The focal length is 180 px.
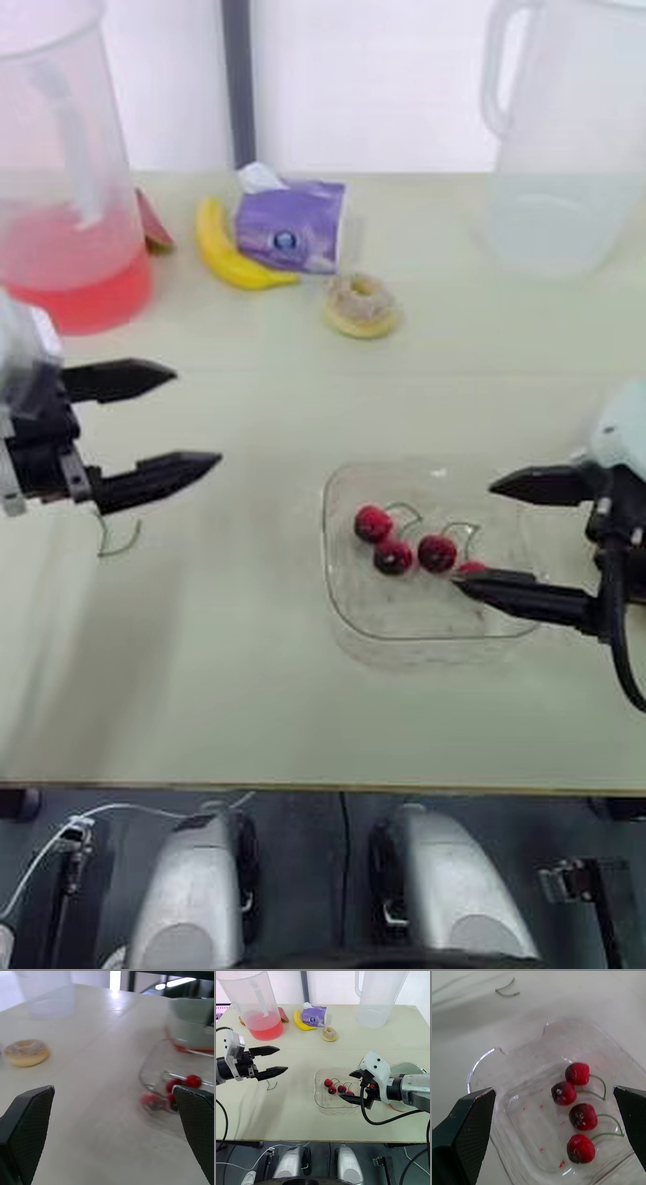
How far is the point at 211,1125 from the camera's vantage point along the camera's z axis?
71mm

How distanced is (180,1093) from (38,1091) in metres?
0.073

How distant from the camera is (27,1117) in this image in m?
0.064

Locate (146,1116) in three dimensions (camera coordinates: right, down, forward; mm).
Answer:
(59, 58, 266)

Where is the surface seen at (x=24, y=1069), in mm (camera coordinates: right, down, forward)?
(-178, -18, 367)

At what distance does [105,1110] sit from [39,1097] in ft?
0.689

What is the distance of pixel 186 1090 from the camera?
0.292 feet

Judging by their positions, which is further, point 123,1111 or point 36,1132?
point 123,1111

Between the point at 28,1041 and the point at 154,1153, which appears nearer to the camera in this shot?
the point at 154,1153

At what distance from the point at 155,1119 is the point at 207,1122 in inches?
7.73

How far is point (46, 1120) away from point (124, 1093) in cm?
22.8

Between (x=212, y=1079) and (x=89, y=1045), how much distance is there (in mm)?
271

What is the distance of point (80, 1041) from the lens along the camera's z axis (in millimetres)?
449

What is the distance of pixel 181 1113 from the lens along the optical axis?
94mm

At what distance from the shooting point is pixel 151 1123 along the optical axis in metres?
0.258

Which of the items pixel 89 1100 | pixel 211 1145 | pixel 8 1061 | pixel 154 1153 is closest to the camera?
pixel 211 1145

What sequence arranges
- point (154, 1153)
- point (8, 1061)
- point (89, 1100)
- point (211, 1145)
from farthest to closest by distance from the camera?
point (8, 1061)
point (89, 1100)
point (154, 1153)
point (211, 1145)

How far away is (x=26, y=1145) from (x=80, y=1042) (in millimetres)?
401

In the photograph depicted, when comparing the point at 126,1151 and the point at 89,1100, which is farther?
the point at 89,1100

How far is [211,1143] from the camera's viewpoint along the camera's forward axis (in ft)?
0.230

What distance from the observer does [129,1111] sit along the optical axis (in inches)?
10.85

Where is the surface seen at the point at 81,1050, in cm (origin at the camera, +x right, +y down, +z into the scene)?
(-6.1, -6.5, 41.6)

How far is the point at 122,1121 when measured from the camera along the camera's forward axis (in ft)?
0.868
